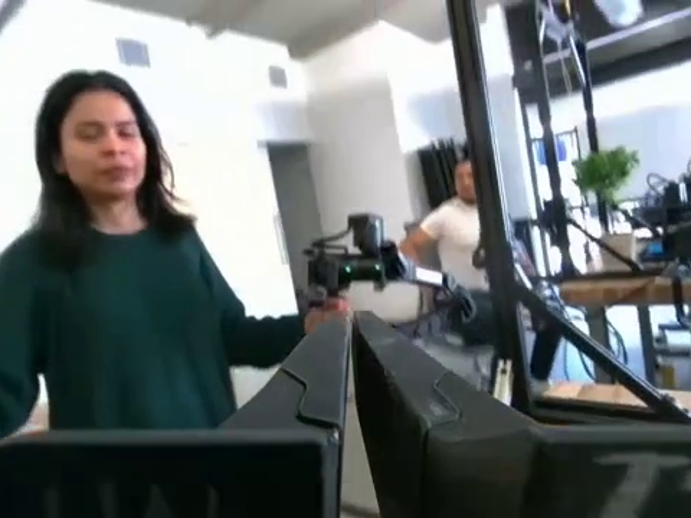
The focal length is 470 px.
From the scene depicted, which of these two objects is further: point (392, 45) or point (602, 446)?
point (392, 45)

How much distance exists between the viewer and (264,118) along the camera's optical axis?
3.716 metres

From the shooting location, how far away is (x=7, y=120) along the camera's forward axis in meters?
2.451

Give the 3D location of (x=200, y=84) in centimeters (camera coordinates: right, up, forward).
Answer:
(-107.4, 129.3, 335.2)

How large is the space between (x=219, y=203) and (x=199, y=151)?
0.398m

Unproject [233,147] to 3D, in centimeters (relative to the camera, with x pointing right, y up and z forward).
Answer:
(-85.7, 85.1, 348.8)

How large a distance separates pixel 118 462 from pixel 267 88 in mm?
4053

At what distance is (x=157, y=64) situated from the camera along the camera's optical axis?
3125mm

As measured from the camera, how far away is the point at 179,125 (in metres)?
3.194

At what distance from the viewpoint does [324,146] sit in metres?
3.934

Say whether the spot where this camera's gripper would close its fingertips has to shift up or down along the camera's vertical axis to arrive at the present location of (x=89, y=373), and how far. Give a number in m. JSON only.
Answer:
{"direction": "down", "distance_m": 0.147}

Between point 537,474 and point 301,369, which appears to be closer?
point 537,474

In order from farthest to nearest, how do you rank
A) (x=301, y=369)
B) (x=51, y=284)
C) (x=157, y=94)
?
(x=157, y=94), (x=51, y=284), (x=301, y=369)

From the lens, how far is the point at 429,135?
11.914ft

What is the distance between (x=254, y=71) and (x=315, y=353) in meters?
4.003

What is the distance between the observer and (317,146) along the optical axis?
398.6cm

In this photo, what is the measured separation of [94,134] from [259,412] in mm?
744

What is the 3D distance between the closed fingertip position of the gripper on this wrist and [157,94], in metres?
3.457

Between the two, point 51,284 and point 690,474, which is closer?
point 690,474

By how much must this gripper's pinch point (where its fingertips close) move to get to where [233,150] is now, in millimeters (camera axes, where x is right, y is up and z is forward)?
(-859, 846, 3375)

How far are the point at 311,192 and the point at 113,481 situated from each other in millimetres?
4051

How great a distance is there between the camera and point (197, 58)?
335.8 cm

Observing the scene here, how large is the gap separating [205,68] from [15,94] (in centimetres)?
131.3

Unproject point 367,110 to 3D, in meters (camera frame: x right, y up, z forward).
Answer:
(0.166, 1.171, 3.659)

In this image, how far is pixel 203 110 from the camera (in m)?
3.348

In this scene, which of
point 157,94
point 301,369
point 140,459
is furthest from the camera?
point 157,94

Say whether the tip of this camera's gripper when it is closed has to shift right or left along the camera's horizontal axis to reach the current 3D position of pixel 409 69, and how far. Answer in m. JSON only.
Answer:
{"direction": "right", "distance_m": 0.484}
